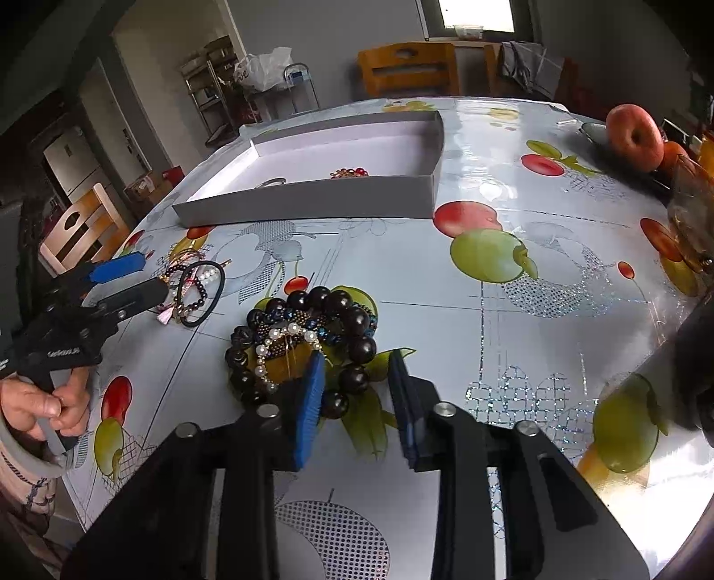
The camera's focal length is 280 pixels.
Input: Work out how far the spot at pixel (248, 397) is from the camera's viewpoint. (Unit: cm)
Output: 12.4 cm
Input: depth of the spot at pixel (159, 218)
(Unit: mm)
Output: 366 mm
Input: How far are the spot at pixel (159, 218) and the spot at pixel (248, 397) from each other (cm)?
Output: 40.5 cm
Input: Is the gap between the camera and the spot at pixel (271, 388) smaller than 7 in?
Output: yes
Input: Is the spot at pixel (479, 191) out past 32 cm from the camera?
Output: no
